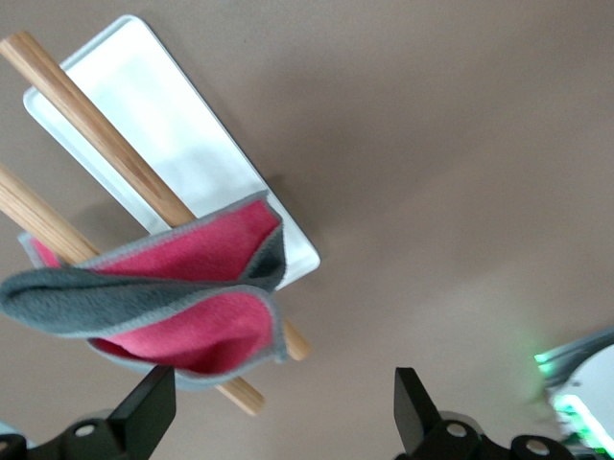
| the cloth at column 182, row 277 forward distance from tips along the approach axis | 4.3 centimetres |
| the cloth at column 182, row 277 lateral position vs fingertips | left by 6.0 centimetres |
| the flat white tray at column 193, row 144 height off gripper centerline, wrist view | up by 12.1 centimetres |
| Up or down in image to aim the gripper at the cloth at column 182, row 277 | up |
| side shift to align with the flat white tray at column 193, row 144 | left by 8.0 centimetres |
| axial distance tip to the flat white tray at column 193, row 144 | 13.4 centimetres |
